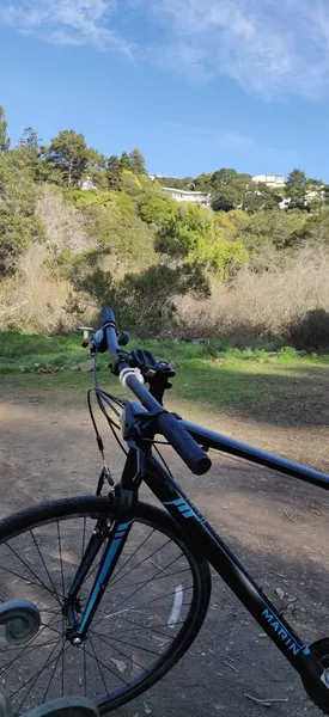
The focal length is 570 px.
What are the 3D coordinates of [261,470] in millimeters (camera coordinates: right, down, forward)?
(697, 804, 4094)

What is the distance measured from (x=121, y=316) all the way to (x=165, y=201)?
2590cm

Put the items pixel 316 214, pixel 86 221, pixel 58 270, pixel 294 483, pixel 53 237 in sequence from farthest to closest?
pixel 316 214 > pixel 86 221 > pixel 53 237 > pixel 58 270 > pixel 294 483

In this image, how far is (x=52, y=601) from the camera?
199 cm

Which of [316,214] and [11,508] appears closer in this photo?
[11,508]

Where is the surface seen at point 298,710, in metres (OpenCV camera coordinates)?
(0.44, 1.15, 1.86)

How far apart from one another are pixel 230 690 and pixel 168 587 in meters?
0.59

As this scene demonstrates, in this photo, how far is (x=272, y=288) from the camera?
13.6m

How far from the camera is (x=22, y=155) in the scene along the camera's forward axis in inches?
914

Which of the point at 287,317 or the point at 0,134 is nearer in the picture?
the point at 287,317

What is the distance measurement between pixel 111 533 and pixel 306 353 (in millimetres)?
9599

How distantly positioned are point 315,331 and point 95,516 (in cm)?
1079

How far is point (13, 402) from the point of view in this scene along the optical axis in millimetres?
6129

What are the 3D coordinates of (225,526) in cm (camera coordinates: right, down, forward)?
(34, 92, 313)

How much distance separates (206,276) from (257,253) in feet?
40.5

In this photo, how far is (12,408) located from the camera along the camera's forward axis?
5.86 m

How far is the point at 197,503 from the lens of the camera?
3426mm

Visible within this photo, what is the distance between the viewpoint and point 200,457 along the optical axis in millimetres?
1132

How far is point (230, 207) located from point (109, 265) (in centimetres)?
3879

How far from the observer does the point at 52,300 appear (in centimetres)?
1458

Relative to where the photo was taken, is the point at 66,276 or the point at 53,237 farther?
the point at 53,237

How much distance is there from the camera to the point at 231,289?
14570 millimetres

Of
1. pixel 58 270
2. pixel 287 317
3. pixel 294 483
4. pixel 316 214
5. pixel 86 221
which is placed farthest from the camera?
pixel 316 214
